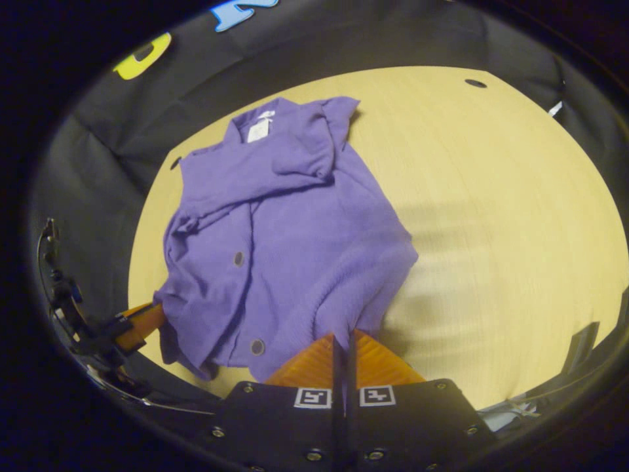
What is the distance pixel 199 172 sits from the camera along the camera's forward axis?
349mm

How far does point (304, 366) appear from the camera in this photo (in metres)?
0.096

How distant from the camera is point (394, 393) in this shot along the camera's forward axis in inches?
2.33

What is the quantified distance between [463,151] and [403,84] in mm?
266

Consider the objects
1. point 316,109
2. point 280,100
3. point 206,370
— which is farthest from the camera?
point 280,100

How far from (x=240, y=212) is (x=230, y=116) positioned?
0.486 metres

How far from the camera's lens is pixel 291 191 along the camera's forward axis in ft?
0.876

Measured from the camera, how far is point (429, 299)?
168 mm

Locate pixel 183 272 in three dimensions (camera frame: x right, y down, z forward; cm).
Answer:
(-19.6, 5.8, 26.5)

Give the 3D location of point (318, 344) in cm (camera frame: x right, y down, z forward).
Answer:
(0.0, 8.2, 12.5)

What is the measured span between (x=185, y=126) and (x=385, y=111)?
70.2 centimetres

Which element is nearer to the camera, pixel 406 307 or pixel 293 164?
pixel 406 307

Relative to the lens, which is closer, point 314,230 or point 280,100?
point 314,230

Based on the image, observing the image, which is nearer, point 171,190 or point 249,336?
point 249,336

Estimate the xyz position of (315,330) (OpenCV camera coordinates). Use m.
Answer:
(-0.001, 0.091, 0.165)

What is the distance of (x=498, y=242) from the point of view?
0.510 ft

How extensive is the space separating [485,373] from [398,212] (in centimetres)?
22.3

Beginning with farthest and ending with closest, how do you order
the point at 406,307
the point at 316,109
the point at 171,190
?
the point at 171,190, the point at 316,109, the point at 406,307

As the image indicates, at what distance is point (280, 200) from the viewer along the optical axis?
0.881ft

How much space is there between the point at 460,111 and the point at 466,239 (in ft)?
0.896

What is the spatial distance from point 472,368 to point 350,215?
22.5 centimetres

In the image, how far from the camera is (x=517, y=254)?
0.462ft

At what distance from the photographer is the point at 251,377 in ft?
0.631
